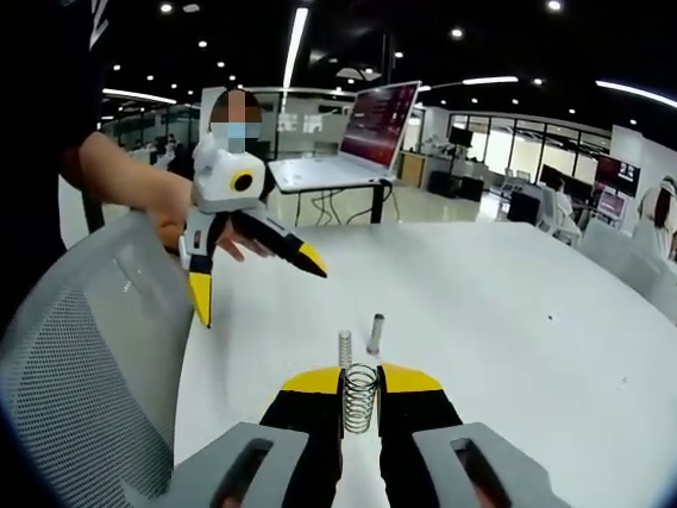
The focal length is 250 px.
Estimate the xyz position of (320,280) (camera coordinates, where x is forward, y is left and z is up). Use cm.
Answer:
(43.6, 3.1, -4.5)

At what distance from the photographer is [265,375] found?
0.251 meters

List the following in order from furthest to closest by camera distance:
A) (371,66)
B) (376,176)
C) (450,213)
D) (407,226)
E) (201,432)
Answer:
(371,66) > (450,213) > (407,226) > (376,176) > (201,432)

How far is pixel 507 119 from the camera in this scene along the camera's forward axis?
425.9cm

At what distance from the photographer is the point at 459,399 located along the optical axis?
22.2 centimetres

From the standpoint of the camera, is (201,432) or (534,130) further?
(534,130)

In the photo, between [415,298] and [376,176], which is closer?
[415,298]

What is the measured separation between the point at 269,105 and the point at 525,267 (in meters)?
5.863

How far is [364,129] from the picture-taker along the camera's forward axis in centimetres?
65.6

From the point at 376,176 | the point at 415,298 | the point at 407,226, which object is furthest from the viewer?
the point at 407,226

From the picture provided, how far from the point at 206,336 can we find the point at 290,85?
599.8 centimetres

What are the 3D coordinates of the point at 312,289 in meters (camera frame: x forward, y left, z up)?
(0.409, 0.043, -0.058)

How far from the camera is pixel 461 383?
0.793ft

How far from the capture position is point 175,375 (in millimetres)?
241

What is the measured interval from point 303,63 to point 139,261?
5.531 meters

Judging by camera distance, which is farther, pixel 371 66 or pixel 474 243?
pixel 371 66

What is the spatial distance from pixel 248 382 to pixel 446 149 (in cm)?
555.2

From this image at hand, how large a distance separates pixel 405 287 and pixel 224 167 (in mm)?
340

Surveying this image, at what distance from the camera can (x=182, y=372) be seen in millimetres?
232

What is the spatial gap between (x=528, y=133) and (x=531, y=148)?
348 millimetres

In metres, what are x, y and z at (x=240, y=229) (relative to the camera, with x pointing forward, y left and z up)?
(0.294, 0.120, 0.031)

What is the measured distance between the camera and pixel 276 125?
16.551 feet

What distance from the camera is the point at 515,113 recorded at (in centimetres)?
405.3
